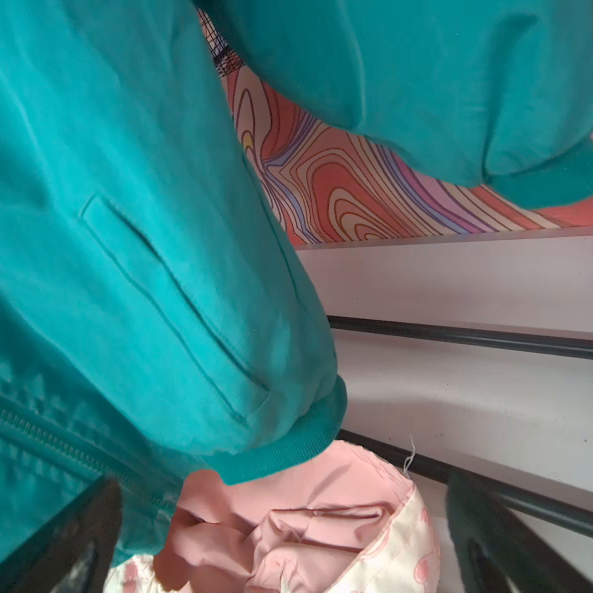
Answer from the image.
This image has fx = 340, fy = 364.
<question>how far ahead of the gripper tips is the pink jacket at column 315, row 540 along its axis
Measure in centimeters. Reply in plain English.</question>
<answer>Measured along the approach axis, the fingertips are short of the pink jacket at column 315, row 540 by 10.3 centimeters.</answer>
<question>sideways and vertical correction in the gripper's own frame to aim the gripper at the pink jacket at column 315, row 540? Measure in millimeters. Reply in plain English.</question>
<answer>The in-plane displacement from the gripper axis to the pink jacket at column 315, row 540 amounts to 23 millimeters right and 201 millimeters down.</answer>
